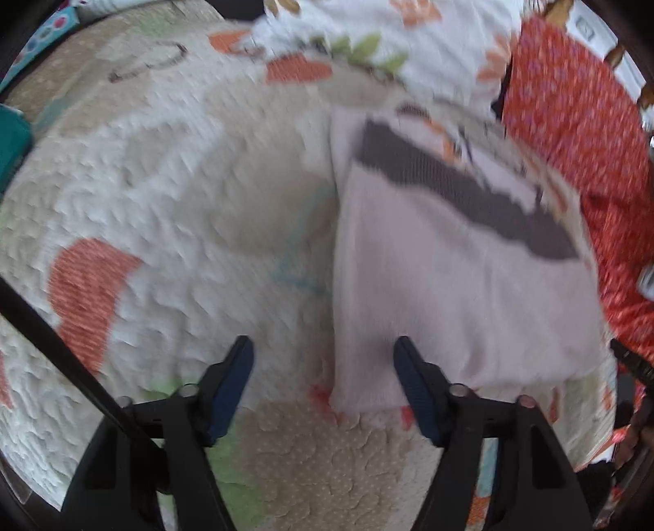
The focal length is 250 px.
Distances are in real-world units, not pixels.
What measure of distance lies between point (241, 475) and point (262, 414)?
0.040 m

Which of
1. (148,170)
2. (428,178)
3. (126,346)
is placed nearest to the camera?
(126,346)

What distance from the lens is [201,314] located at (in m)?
0.126

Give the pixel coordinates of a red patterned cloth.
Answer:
(572, 123)

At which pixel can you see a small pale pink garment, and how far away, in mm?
[442, 286], 151 mm

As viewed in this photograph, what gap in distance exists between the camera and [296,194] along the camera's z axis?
173 millimetres

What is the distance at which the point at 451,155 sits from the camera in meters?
0.234

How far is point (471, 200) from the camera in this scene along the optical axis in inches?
7.76

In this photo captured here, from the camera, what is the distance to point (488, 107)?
0.310 meters

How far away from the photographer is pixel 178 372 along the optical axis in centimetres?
10.9

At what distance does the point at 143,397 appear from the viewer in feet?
0.313

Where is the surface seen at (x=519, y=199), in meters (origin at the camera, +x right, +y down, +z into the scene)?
(0.262, -0.100, 0.249)

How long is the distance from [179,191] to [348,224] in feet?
0.373

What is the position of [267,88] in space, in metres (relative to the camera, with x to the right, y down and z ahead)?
(-0.057, -0.188, 0.200)

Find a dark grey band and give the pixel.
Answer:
(462, 192)

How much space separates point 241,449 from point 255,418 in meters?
0.020

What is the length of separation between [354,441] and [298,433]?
0.111 ft

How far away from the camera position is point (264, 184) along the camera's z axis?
0.551 feet

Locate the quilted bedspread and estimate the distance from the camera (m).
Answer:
[172,196], 0.139 m

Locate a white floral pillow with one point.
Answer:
(409, 45)

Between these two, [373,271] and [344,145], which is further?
[344,145]

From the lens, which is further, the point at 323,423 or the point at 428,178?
the point at 428,178
